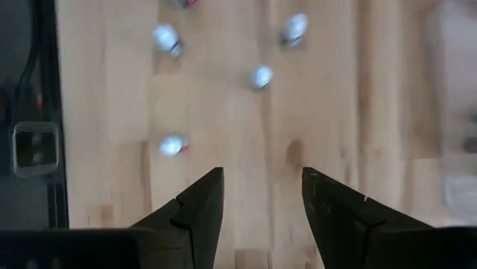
Relative to the claw's center line in the wrist camera, how far up or down is the white cap at pixel (x=264, y=73)? Use a full sentence.

In the gripper frame, the white cap at pixel (x=264, y=73)'s up/down displacement from the approach line is 3.2 cm up.

Relative to the claw's center line in the wrist camera, how far up or down is the small bottle at pixel (x=168, y=41)? Use a full sentence.

In the gripper frame, the small bottle at pixel (x=168, y=41)'s up/down displacement from the approach line is 5.8 cm up.

Sideways adjustment for the small bottle at pixel (x=168, y=41)? Use a full sentence.

Measured left/right from the fingertips, the small bottle at pixel (x=168, y=41) sits 7.8 cm left.

For the next grasp on the white-capped bottle at pixel (x=174, y=144), shift left or shift right? Use a full sentence.

The white-capped bottle at pixel (x=174, y=144) is positioned to the gripper's left.

Ignoring left-right and up-down, how far ahead of the fingers along the gripper's pointing direction is the small bottle at pixel (x=168, y=41)? Use a full sentence.

Along the tool axis, the small bottle at pixel (x=168, y=41) sits beyond the tool tip by 13.9 cm.

